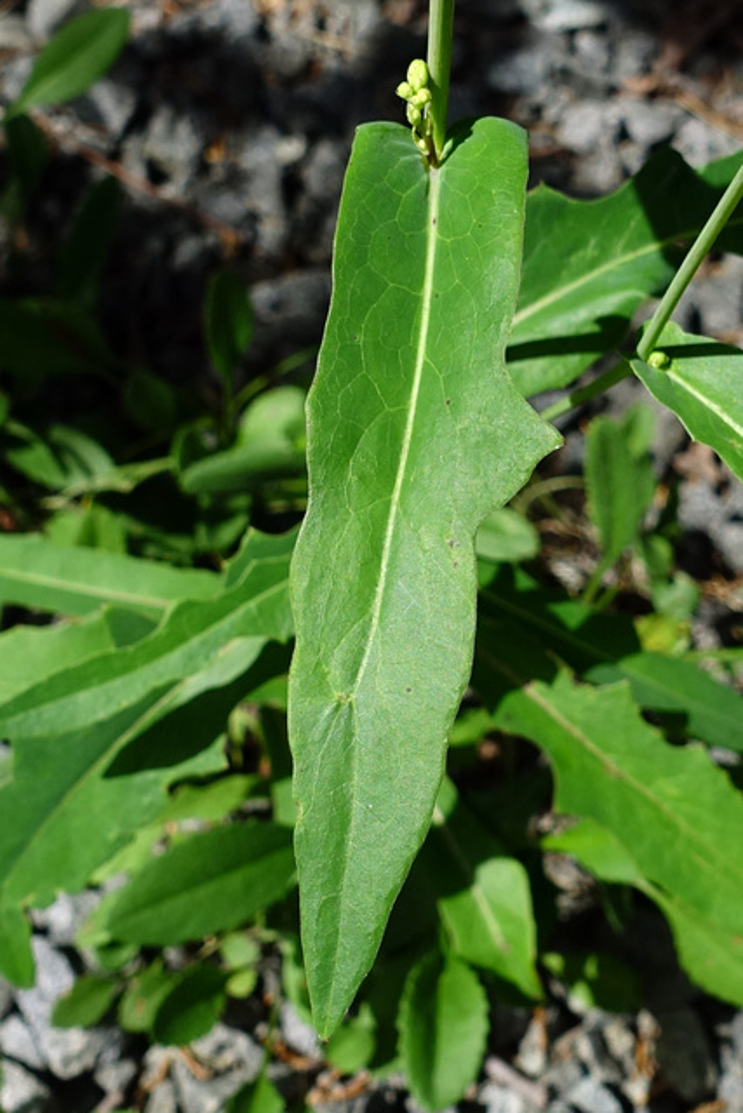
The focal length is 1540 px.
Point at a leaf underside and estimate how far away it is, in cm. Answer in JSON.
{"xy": [401, 515], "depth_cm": 15.6}
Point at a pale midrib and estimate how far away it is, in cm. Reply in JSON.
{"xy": [388, 538], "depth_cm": 15.6}
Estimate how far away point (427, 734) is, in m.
0.147
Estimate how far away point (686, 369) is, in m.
0.167
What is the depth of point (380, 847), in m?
0.147
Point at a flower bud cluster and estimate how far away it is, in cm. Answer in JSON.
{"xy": [418, 103], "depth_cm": 15.4}
